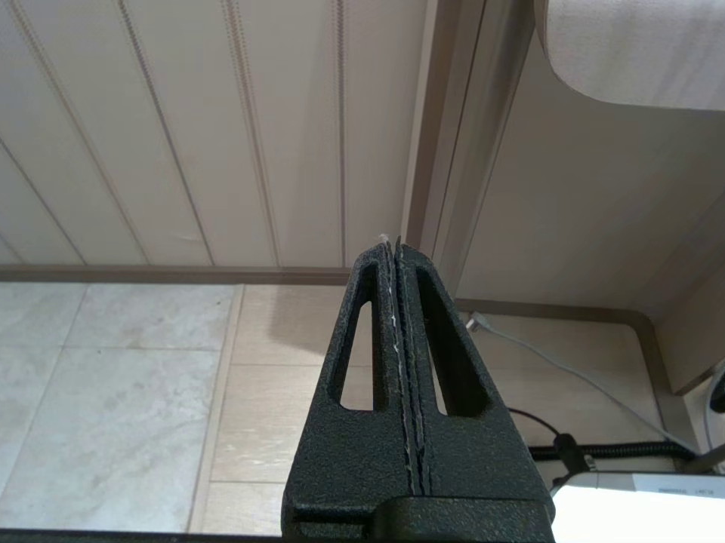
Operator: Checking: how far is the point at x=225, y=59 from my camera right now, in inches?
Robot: 23.4 in
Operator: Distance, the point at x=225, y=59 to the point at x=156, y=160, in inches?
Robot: 8.1 in
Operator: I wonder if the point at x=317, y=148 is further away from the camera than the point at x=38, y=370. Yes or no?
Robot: no
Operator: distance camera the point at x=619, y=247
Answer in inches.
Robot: 30.5 in
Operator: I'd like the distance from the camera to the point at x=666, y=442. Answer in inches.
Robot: 30.6 in
